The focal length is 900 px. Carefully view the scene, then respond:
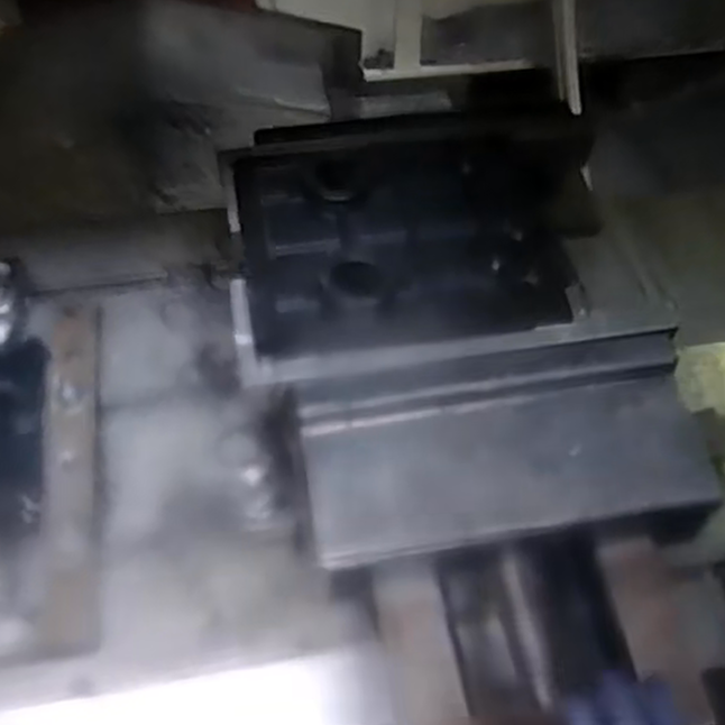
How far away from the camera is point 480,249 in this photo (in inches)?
28.37

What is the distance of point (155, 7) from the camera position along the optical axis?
1513mm

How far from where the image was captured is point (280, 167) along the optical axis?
76.7cm

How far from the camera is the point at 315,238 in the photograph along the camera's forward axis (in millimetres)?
749

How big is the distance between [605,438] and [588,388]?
40 millimetres

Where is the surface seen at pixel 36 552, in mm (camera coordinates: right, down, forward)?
(-287, 167, 813)

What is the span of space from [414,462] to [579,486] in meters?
0.12

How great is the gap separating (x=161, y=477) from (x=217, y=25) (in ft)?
3.33

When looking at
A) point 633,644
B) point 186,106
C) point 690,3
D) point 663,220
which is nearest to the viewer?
point 633,644

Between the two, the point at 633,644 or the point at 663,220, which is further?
the point at 663,220

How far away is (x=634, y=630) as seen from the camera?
66.6cm

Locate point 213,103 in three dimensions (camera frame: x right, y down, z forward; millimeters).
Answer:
(-265, -461, 1604)

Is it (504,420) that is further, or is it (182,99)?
(182,99)

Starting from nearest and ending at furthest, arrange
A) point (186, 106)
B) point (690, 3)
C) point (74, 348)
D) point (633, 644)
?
1. point (633, 644)
2. point (74, 348)
3. point (186, 106)
4. point (690, 3)

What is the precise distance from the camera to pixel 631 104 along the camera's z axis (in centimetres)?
192.8

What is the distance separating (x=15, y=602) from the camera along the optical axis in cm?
80.6

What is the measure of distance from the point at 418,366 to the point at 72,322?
43.2 centimetres

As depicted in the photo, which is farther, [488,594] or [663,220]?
[663,220]

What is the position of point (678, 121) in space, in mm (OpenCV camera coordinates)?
(675, -514, 1881)

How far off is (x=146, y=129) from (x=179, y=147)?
0.244 ft

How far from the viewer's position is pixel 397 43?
171.6cm

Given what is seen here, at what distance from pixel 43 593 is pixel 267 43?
114.0cm

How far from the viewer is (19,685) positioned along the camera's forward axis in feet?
2.64
